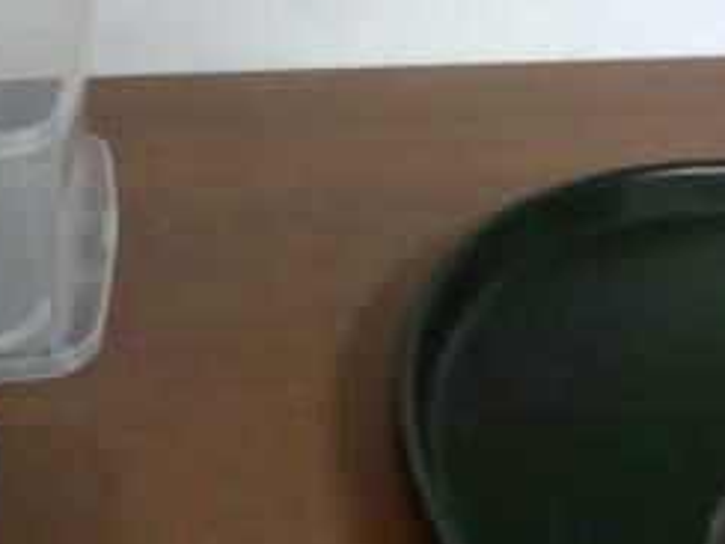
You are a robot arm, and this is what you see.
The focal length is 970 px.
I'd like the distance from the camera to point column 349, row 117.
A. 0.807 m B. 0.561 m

B

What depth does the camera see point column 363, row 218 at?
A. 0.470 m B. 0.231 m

A

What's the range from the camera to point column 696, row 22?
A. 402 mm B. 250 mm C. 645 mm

C

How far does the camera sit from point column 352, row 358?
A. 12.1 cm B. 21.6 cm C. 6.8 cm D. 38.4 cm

D

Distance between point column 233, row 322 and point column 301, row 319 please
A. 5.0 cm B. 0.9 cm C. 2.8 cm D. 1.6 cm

C

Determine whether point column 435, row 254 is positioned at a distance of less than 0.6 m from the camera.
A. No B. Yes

B

